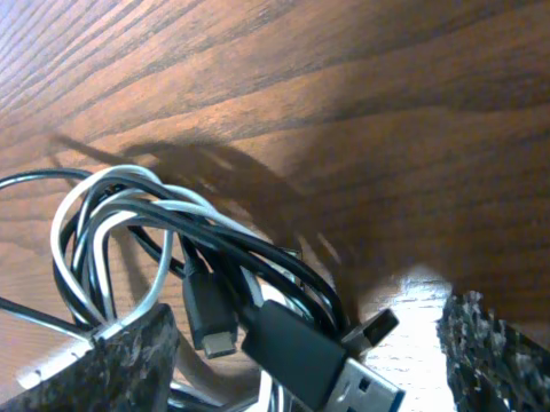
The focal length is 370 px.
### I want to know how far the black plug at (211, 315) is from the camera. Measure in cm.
10.3 centimeters

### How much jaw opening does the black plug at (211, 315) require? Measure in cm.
1.2 centimeters

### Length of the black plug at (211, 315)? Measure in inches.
1.3 inches

